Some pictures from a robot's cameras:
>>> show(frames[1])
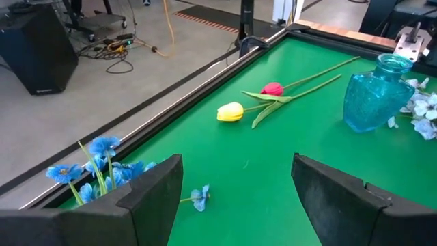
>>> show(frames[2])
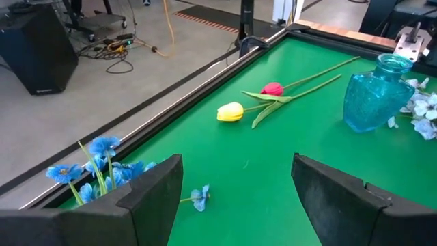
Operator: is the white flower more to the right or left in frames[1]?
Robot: Right.
